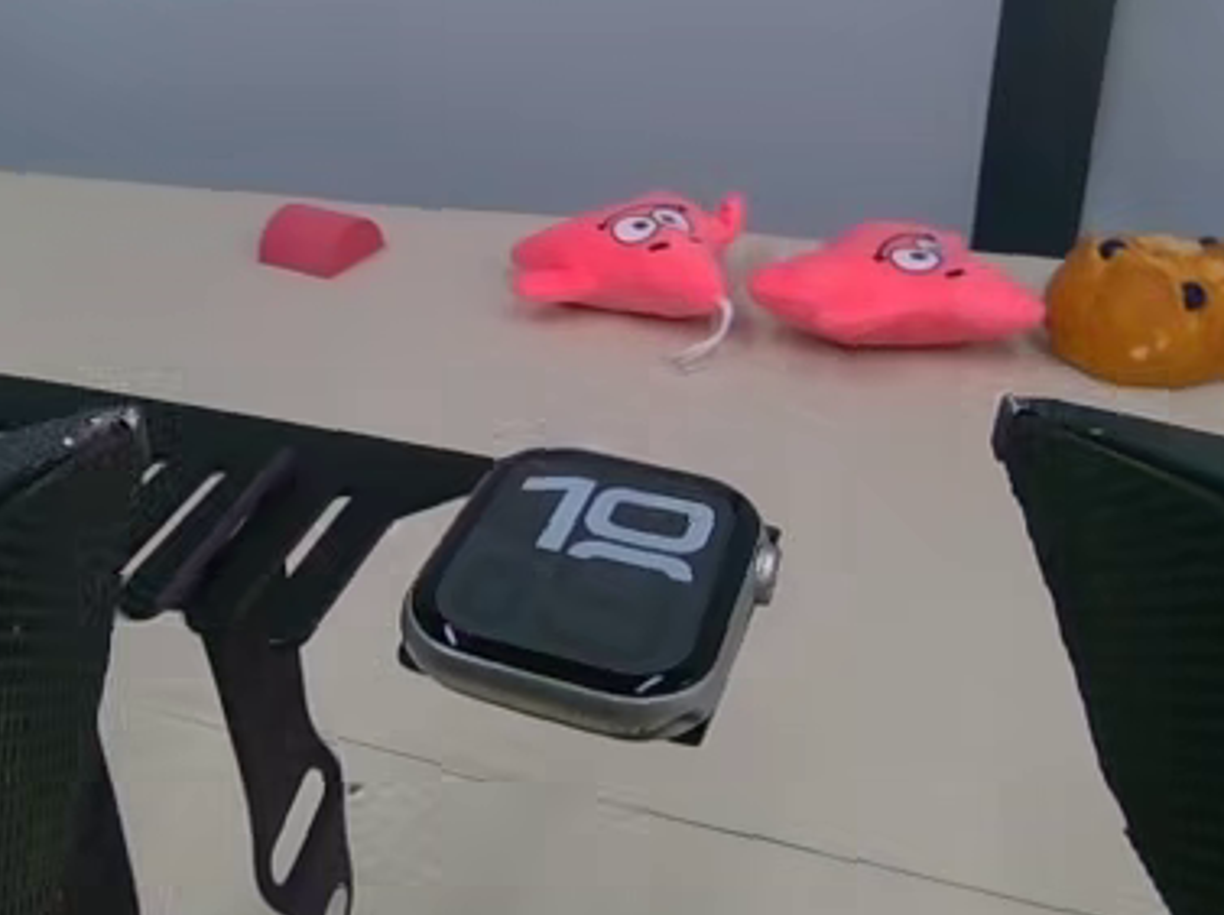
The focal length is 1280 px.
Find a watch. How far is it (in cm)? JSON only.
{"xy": [586, 592], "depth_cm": 13.9}
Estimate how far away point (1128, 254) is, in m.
0.534
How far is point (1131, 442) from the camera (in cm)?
8.8
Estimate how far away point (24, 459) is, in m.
0.086
